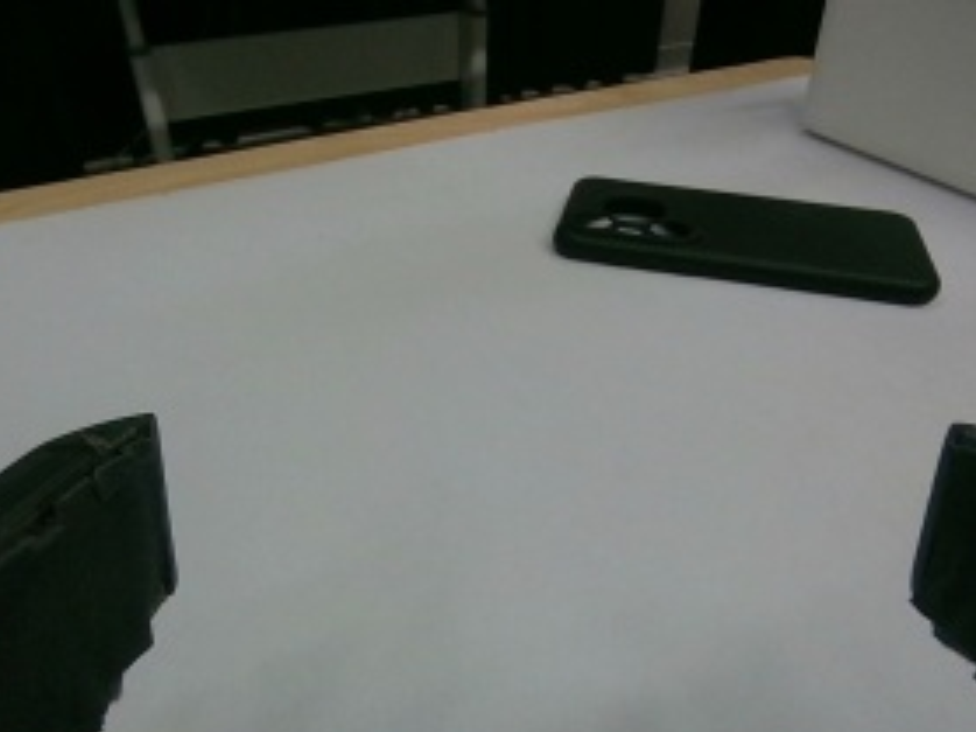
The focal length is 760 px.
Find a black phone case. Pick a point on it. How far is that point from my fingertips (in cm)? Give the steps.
Where the fingertips would meet: pixel (537, 471), depth ≈ 11.4 cm
Black phone case: pixel (830, 250), depth ≈ 33.4 cm
Forward = object depth - fingertip depth = 33.4 - 11.4 = 22.0 cm
Right of the fingertips ≈ 14.9 cm
Down from the fingertips ≈ -8.3 cm
Straight-line distance = sqrt(forward^2 + right^2 + down^2) = sqrt(22.0^2 + 14.9^2 + (-8.3)^2) = 27.8 cm
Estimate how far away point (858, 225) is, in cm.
35.3
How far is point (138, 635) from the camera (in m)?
0.083
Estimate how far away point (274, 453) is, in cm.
24.0
